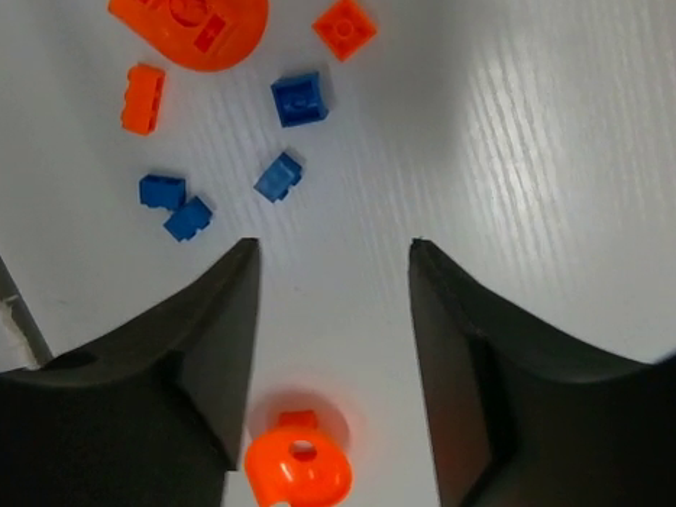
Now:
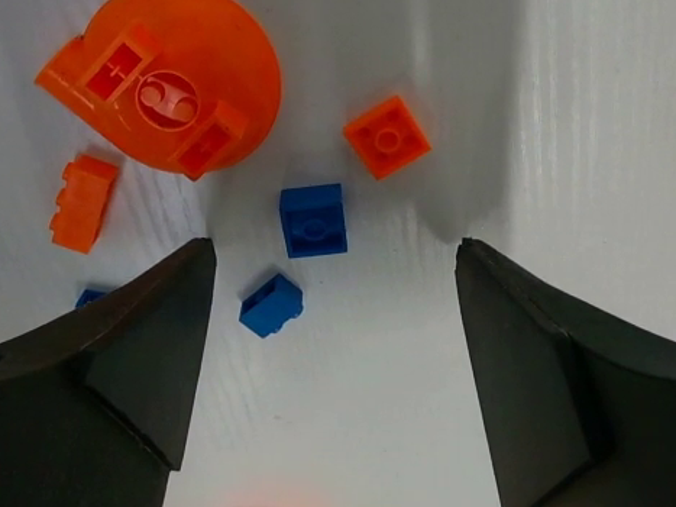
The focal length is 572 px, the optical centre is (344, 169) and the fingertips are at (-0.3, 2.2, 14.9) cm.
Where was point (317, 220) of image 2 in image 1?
[300, 96]
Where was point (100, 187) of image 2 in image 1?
[153, 86]
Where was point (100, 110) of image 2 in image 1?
[148, 26]
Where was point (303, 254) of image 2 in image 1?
[292, 124]
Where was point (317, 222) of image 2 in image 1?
[300, 97]
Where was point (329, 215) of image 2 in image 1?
[308, 91]
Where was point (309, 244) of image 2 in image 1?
[296, 115]
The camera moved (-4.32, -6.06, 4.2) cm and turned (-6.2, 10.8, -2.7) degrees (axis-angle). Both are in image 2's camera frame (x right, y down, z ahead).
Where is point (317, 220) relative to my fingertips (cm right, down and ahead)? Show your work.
Match in image 1: (300, 96)
Lens distortion: small
With the camera's turn undone = (300, 96) rotated by (6.2, -10.8, 2.7) degrees = (192, 24)
Shift in y = 24 - 220 = -196 px
Pixels from centre = 24 - 169 = -145 px
Depth = (focal length · move down - pixels from centre · move ahead) / shift = (572 · (-6.06) - (-145) · 4.2) / (-196) = (-3466.32 - (-609)) / (-196) = -2857.32 / (-196) = 14.6 cm
Right of the camera = (x - centre x) · depth / focal length = (317 - 344) · 14.6 / 572 = -0.7 cm
Down from the camera = (y - centre y) · depth / focal length = (220 - 169) · 14.6 / 572 = 1.3 cm
Offset = (right, down, depth) - fingertips = (-0.7, 1.3, 14.6) - (-0.3, 2.2, 14.9) = (-0.4, -0.9, -0.3) cm
Is that point where the fingertips would close? yes
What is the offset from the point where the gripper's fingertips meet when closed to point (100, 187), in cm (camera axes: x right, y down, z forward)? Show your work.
Match in image 1: (153, 86)
Lens distortion: small
With the camera's turn undone = (153, 86) rotated by (6.2, -10.8, 2.7) degrees = (23, -2)
Shift in y = -2 - 187 = -189 px
Pixels from centre = -2 - 169 = -171 px
Depth = (focal length · move down - pixels from centre · move ahead) / shift = (572 · (-6.06) - (-171) · 4.2) / (-189) = (-3466.32 - (-718.2)) / (-189) = -2748.12 / (-189) = 14.5 cm
Right of the camera = (x - centre x) · depth / focal length = (100 - 344) · 14.5 / 572 = -6.2 cm
Down from the camera = (y - centre y) · depth / focal length = (187 - 169) · 14.5 / 572 = 0.5 cm
Offset = (right, down, depth) - fingertips = (-6.2, 0.5, 14.5) - (-0.3, 2.2, 14.9) = (-5.9, -1.7, -0.4) cm
Is that point where the fingertips would close? no
